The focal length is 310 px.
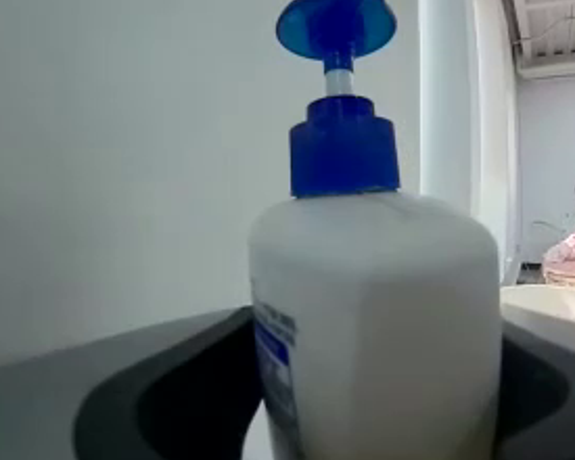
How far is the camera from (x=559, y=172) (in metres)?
3.058

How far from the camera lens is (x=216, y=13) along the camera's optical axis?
1.183 feet

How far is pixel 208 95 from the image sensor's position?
14.98 inches

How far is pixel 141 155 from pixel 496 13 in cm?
244.7

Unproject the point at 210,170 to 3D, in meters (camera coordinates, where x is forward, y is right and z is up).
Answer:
(0.402, -0.100, 0.073)

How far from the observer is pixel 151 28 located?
1.007ft

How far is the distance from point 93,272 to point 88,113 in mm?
156

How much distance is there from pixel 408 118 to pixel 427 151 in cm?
17.1

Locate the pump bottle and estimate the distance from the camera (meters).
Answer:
(377, 385), 0.078 meters

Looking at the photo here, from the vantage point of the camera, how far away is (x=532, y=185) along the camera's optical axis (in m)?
3.299

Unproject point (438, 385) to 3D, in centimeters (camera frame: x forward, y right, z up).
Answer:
(7.6, 3.7, -4.3)

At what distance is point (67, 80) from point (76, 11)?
0.233 ft

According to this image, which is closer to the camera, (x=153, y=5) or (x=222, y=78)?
(x=153, y=5)

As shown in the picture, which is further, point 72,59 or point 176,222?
point 176,222

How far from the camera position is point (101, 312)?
0.326 m

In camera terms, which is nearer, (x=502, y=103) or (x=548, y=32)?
(x=502, y=103)

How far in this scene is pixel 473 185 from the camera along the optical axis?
95.1 centimetres

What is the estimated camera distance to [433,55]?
0.932 m
